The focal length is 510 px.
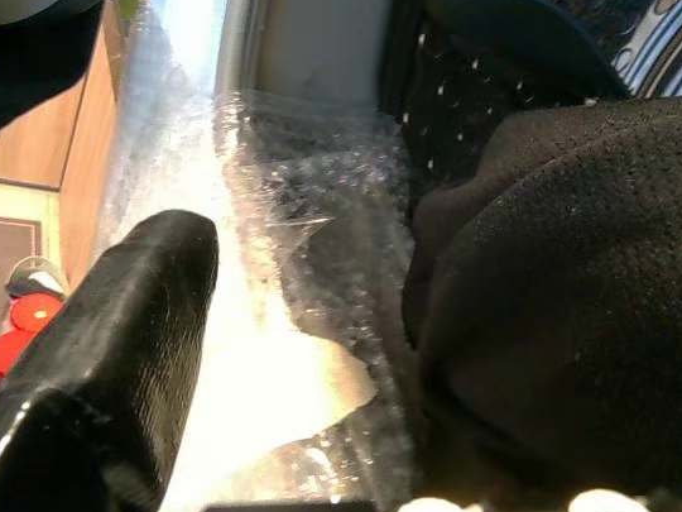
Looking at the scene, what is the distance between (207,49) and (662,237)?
7.89 inches

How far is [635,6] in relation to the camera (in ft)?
1.65

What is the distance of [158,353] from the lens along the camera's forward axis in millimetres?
66

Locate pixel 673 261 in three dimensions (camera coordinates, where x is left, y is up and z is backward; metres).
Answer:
(-0.045, -0.001, -0.067)

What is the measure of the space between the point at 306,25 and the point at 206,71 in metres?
0.05

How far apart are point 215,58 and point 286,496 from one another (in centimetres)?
17.2

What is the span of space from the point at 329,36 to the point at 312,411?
0.596 ft

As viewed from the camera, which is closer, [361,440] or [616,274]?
[616,274]

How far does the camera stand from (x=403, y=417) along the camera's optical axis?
0.15 meters

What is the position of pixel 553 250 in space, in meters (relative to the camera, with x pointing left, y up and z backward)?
(-0.033, 0.001, -0.079)

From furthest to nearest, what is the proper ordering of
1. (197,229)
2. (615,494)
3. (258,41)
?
(258,41) → (197,229) → (615,494)

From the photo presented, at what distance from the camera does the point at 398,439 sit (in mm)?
143

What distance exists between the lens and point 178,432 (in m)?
0.07

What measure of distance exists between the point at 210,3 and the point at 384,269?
138 millimetres

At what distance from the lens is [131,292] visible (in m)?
0.06

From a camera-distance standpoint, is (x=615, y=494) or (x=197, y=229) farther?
(x=197, y=229)

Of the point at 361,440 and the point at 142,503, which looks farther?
the point at 361,440

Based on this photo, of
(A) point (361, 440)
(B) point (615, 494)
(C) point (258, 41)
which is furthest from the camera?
(C) point (258, 41)

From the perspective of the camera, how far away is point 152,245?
75mm

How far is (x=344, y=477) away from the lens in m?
0.14

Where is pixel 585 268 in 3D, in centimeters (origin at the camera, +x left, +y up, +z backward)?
(-3.7, -0.2, -7.6)

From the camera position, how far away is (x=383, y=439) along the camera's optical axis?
0.470 ft
